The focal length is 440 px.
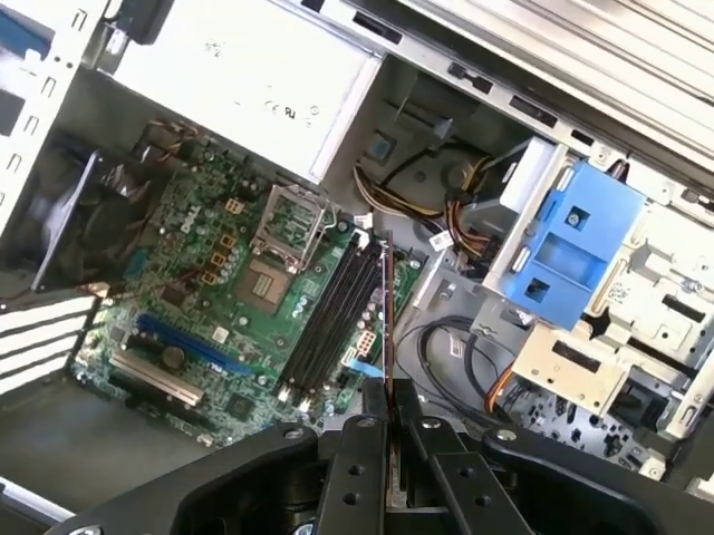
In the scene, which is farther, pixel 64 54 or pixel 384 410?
pixel 64 54

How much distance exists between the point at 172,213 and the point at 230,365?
144mm

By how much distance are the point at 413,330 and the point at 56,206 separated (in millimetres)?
282

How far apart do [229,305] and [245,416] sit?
0.336ft

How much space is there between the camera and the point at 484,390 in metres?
0.412

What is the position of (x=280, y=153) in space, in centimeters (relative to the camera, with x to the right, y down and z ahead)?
(-4.2, -6.6, 24.2)

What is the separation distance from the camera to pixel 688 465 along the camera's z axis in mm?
233

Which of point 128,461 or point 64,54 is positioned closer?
point 64,54

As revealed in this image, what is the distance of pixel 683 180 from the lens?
0.747 ft

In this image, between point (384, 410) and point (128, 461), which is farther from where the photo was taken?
point (128, 461)

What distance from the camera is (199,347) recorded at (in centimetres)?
38.8

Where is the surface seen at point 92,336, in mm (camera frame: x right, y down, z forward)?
(-242, 58, 398)

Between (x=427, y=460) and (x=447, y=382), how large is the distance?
0.325 metres

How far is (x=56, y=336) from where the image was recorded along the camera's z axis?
0.362 meters

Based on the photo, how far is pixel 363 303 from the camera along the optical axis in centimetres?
38.4

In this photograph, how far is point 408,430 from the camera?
0.391ft

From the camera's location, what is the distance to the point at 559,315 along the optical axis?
0.234 m
